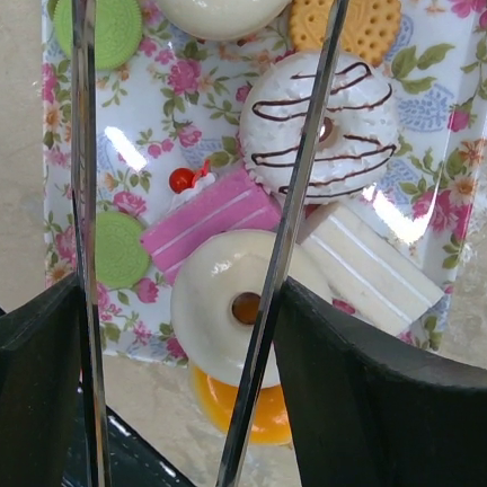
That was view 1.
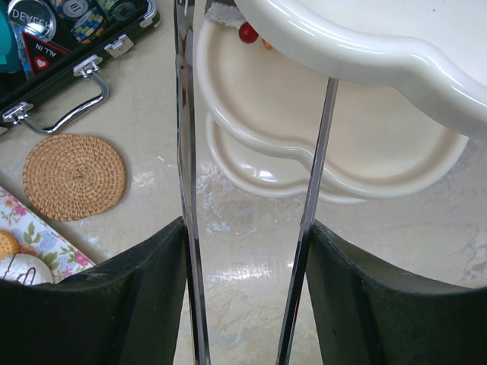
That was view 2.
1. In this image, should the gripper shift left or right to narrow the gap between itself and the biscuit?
left
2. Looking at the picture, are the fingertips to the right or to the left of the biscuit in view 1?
left
